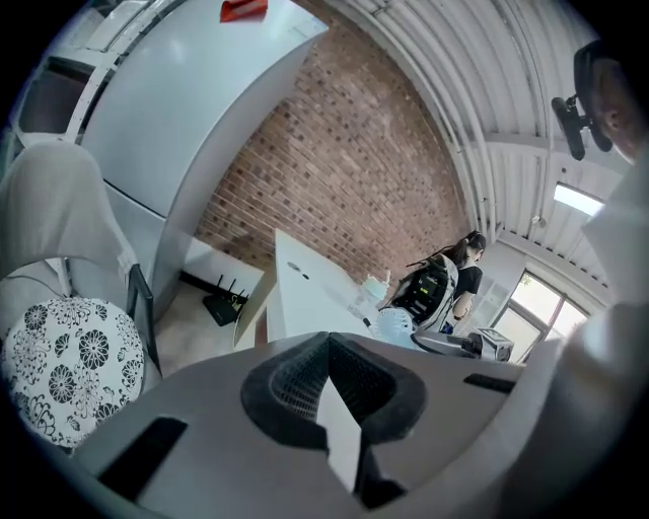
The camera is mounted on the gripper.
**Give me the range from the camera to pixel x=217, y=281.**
1.028 m

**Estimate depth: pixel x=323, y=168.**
1.005 m

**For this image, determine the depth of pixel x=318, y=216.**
1.152 m

